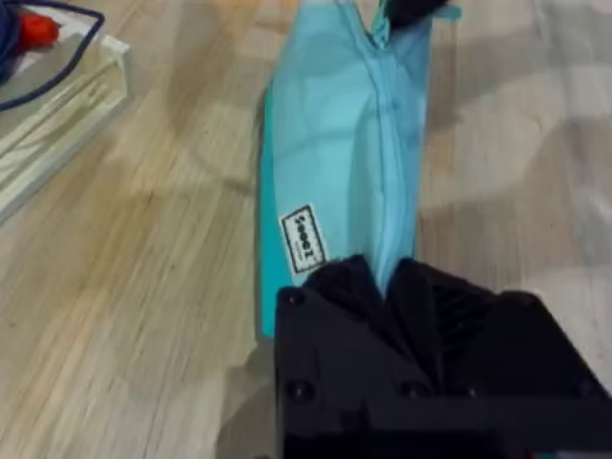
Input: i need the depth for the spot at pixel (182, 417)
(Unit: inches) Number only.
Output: 8.4
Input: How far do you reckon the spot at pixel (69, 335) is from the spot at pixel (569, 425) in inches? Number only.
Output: 8.3
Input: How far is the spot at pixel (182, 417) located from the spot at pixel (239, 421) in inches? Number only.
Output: 1.0
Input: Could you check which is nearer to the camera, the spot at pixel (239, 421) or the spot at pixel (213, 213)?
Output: spot at pixel (239, 421)
